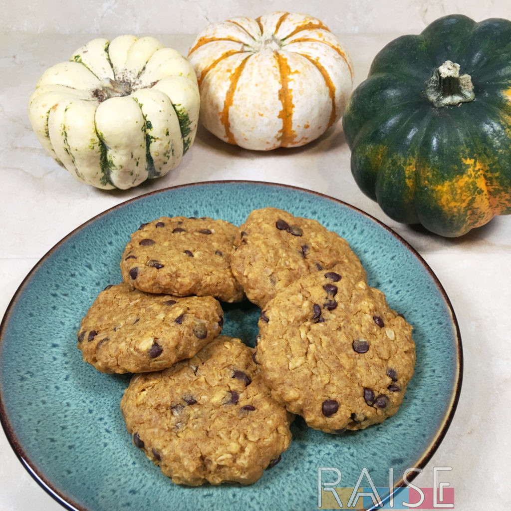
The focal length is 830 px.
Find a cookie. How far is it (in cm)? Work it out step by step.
Pixel: (208, 417)
Edges: (121, 403), (289, 430)
Size in pixels = √((289 - 121)² + (430 - 403)²) = 170 px
Actual size ≈ 7.6 cm
Distance = focal length · actual size / size in pixels = 830 · 7.6 / 170 = 37.1 cm
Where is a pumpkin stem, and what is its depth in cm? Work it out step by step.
Pixel: (448, 86)
Edges: (425, 85), (473, 87)
Size in pixels = √((473 - 425)² + (87 - 85)²) = 48 px
Actual size ≈ 2.5 cm
Distance = focal length · actual size / size in pixels = 830 · 2.5 / 48 = 43.2 cm
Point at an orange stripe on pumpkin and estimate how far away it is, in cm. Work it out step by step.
Pixel: (286, 103)
Edges: (280, 52), (287, 146)
Size in pixels = √((287 - 280)² + (146 - 52)²) = 94 px
Actual size ≈ 5.8 cm
Distance = focal length · actual size / size in pixels = 830 · 5.8 / 94 = 51.2 cm
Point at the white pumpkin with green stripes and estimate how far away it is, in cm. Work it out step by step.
Pixel: (117, 112)
Edges: (34, 130), (198, 92)
Size in pixels = √((198 - 34)² + (130 - 92)²) = 168 px
Actual size ≈ 9.8 cm
Distance = focal length · actual size / size in pixels = 830 · 9.8 / 168 = 48.4 cm
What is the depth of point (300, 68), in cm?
50.4
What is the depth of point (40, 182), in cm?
52.6
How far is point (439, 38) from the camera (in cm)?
46.8
